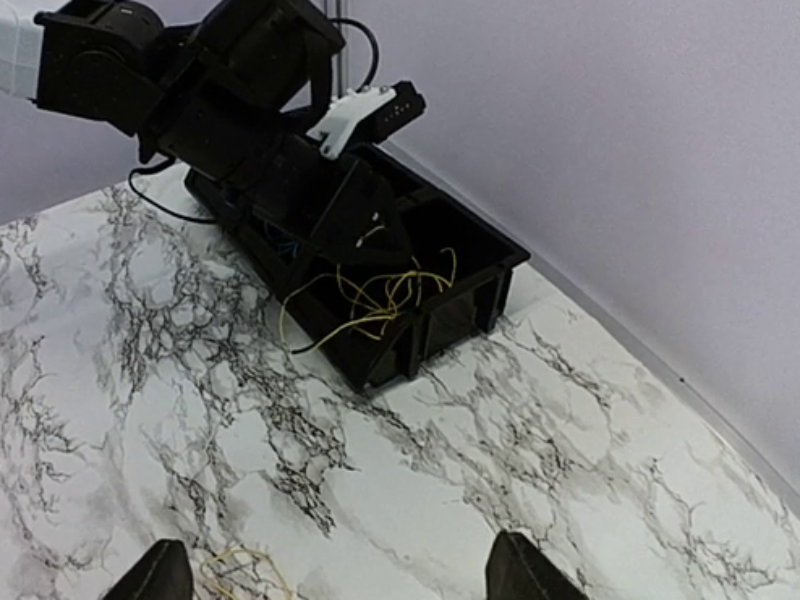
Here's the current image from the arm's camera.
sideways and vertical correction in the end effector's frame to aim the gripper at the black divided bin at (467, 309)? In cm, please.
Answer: Right by 11.0 centimetres, down by 13.1 centimetres.
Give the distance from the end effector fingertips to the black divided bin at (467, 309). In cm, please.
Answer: 38.1 centimetres.
